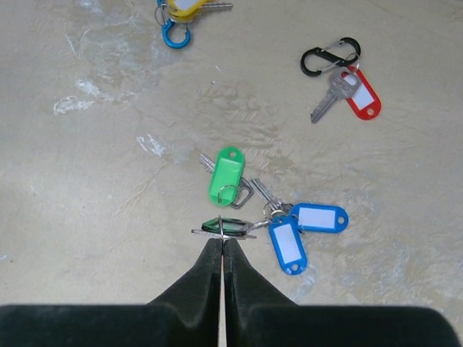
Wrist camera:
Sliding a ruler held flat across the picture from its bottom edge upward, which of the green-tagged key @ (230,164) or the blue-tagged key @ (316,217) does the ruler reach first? The blue-tagged key.
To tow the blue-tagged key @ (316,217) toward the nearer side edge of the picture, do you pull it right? Yes.
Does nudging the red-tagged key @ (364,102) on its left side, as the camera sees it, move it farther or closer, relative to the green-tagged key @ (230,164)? Farther.
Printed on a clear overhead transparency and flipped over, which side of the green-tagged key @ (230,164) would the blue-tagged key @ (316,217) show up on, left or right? Left.
